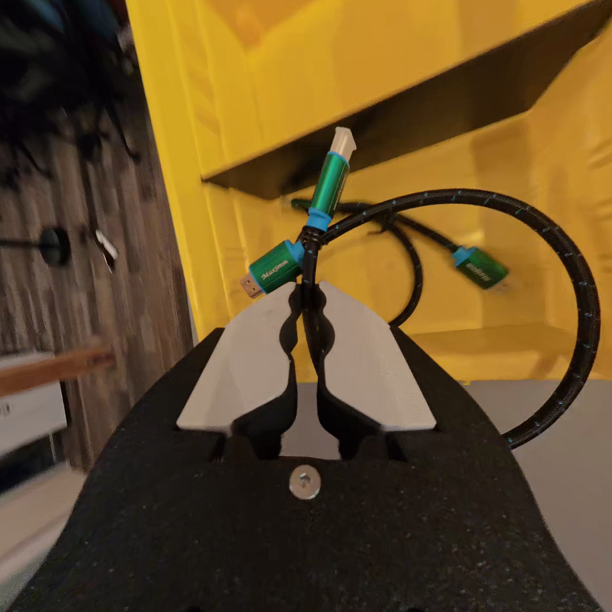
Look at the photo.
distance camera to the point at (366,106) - 5.0 inches
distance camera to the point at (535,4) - 5.9 inches
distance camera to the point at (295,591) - 1.5 inches
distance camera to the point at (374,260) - 8.2 inches
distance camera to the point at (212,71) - 7.7 inches
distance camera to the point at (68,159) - 86.9 inches
